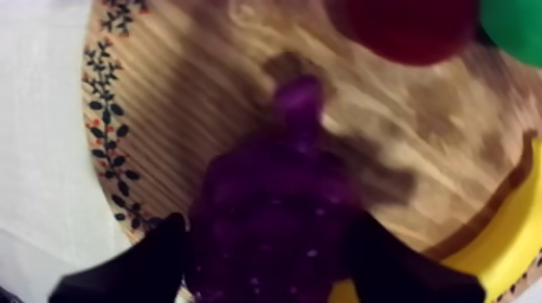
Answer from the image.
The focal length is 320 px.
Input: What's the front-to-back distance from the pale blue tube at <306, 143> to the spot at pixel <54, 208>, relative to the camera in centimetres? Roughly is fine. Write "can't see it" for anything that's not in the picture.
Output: can't see it
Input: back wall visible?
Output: no
Input: Estimate the real-world distance between the spot at pixel <94, 255> and the spot at pixel <181, 129>. (in centimetres) Roughly is fine.
Output: 12
Input: farther from camera: the spot at pixel <26, 235> than the spot at pixel <141, 99>?
Output: yes
Input: What distance is the red fruit from the camera at in centimetres? Roughly is fine. Write "can't see it" for anything that's not in the picture.
Output: 11
